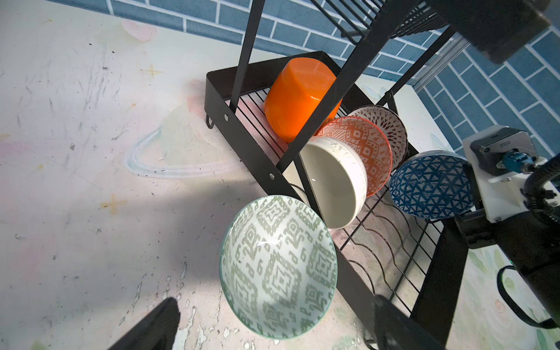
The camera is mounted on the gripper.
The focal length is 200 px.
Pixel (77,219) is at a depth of 0.206 metres.
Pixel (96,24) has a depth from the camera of 0.320 metres.
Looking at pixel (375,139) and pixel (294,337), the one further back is pixel (375,139).
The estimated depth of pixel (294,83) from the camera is 0.247 metres.
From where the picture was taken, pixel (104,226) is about 0.211 metres away.
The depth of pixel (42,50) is 0.271 metres.
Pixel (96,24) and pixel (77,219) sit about 0.313 metres from each other.
